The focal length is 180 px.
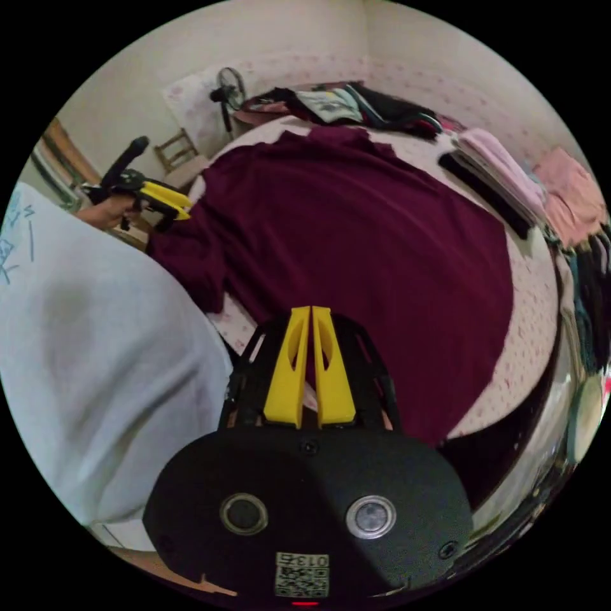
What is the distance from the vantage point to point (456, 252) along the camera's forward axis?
244 millimetres

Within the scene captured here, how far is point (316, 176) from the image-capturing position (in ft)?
1.065

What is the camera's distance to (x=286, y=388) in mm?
69

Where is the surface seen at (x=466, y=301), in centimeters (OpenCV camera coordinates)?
(25.5, -1.4, 21.7)

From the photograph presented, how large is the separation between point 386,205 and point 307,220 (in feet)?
0.513

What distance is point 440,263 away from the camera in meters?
0.240

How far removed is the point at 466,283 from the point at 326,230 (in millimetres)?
256

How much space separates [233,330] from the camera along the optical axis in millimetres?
253

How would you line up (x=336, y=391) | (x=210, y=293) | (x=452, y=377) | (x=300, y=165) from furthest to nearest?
(x=300, y=165), (x=210, y=293), (x=452, y=377), (x=336, y=391)

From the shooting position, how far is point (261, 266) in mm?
269

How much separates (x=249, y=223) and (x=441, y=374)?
15.58 inches

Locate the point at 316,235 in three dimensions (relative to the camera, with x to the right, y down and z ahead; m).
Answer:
(0.016, -0.123, 0.276)

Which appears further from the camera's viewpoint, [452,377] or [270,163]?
[270,163]

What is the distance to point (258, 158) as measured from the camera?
1.187 feet

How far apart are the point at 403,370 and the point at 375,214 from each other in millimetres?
262

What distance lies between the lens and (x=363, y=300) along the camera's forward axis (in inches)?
9.33

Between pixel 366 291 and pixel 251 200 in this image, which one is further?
pixel 251 200

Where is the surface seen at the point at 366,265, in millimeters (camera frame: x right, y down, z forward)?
(90, -68, 252)

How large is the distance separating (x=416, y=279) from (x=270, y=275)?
0.222 m

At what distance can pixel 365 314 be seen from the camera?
0.231 metres

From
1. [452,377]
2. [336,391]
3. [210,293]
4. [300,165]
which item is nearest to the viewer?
[336,391]

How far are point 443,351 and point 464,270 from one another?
15.2 cm

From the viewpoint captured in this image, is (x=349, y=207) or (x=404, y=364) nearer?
(x=404, y=364)
